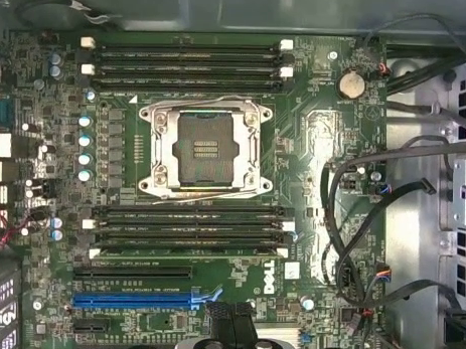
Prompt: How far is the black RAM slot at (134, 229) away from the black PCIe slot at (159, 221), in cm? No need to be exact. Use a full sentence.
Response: The segment joining the black RAM slot at (134, 229) and the black PCIe slot at (159, 221) has a length of 2cm.

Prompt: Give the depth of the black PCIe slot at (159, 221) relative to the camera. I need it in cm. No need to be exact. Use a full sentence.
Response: The camera sees the black PCIe slot at (159, 221) at a depth of 31cm.

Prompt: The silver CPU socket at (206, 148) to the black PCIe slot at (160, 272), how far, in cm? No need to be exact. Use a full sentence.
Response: The estimated distance from the black PCIe slot at (160, 272) to the silver CPU socket at (206, 148) is 10cm.

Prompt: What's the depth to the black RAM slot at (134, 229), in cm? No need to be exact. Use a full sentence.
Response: The black RAM slot at (134, 229) lies at roughly 31cm from the camera.

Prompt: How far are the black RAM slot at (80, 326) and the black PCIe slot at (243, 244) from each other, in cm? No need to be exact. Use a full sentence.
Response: The distance separating the black RAM slot at (80, 326) and the black PCIe slot at (243, 244) is roughly 14cm.

